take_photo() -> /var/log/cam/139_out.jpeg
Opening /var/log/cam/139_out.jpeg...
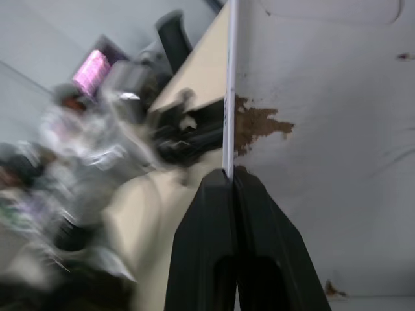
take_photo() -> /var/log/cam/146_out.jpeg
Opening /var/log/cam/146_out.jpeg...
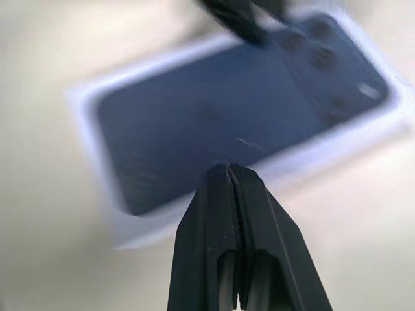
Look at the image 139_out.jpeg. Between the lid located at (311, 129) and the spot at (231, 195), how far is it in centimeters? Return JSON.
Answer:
{"answer_cm": 6.2}
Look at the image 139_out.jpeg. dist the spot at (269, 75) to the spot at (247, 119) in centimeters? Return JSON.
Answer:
{"answer_cm": 2.6}
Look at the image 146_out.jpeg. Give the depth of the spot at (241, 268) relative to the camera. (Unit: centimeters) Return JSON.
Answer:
{"answer_cm": 6.1}
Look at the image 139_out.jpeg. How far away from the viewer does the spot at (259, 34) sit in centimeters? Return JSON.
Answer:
{"answer_cm": 12.1}
